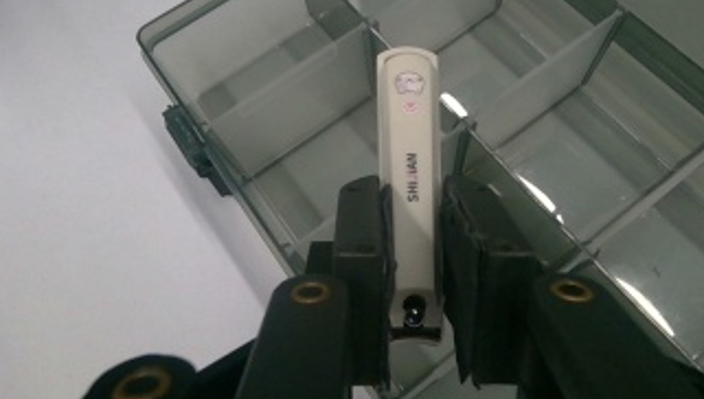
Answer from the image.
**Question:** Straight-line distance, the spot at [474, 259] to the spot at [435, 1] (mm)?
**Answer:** 121 millimeters

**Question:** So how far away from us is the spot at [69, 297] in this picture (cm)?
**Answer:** 17.9 centimeters

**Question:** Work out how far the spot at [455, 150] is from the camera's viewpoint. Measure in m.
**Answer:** 0.143 meters

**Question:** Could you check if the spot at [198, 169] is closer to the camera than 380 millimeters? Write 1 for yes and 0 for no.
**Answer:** 1

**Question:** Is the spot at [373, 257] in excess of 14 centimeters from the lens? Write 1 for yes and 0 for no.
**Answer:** 0

